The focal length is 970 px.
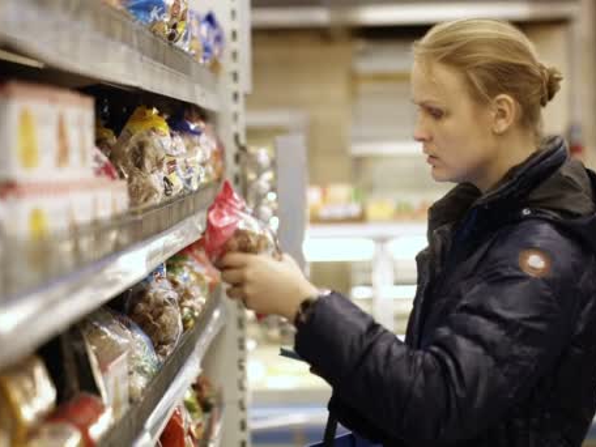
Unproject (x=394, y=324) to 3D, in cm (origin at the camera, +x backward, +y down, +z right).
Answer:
(-447, 47, 44)

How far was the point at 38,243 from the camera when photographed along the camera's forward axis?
31.4 inches

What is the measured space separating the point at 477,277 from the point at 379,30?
556cm

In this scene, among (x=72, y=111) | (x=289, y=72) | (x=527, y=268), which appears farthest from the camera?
(x=289, y=72)

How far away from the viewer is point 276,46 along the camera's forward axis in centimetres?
689

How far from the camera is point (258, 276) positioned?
57.2 inches

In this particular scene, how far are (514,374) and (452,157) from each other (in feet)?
1.24

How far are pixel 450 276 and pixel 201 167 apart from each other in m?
0.74

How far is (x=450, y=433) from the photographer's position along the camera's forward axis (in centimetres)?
144

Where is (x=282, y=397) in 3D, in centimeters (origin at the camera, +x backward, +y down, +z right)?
(-428, 77, -7)

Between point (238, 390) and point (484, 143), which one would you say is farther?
point (238, 390)

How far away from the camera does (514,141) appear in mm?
1637

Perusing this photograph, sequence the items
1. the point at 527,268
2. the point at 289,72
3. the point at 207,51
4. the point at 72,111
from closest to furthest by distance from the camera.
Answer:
the point at 72,111, the point at 527,268, the point at 207,51, the point at 289,72

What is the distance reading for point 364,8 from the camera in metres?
5.79

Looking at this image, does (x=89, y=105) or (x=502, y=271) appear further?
(x=502, y=271)

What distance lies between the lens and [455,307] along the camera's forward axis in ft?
5.00

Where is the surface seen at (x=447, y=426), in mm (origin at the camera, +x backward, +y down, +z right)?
(-1433, 301, 222)

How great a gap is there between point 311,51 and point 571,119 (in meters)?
1.87

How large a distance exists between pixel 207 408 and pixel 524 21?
4.97 m

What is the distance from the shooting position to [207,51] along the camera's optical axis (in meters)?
2.43

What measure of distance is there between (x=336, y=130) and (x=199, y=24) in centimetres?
461

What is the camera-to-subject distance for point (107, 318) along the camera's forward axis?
1566 millimetres

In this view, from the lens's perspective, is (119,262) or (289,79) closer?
(119,262)
